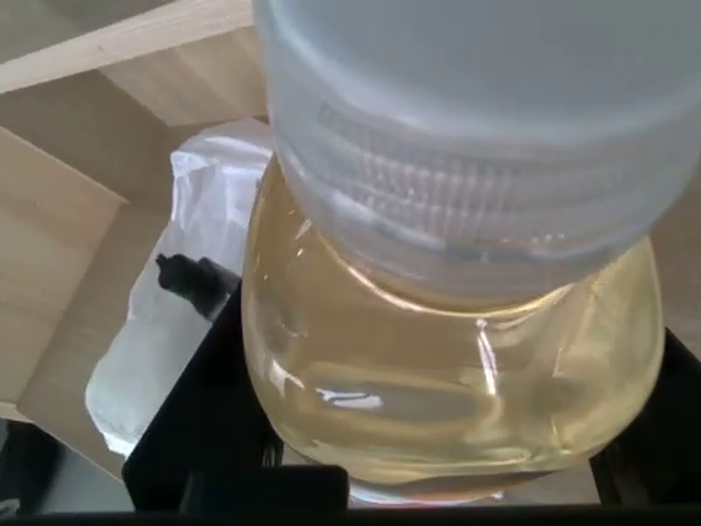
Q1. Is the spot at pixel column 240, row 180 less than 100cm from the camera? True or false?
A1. True

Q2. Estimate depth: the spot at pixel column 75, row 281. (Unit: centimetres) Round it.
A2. 70cm

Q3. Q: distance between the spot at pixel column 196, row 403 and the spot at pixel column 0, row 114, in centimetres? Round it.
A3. 67cm

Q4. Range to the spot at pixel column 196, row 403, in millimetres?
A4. 83mm

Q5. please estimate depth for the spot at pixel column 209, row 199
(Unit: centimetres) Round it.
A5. 52cm

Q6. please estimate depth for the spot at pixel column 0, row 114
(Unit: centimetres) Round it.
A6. 59cm

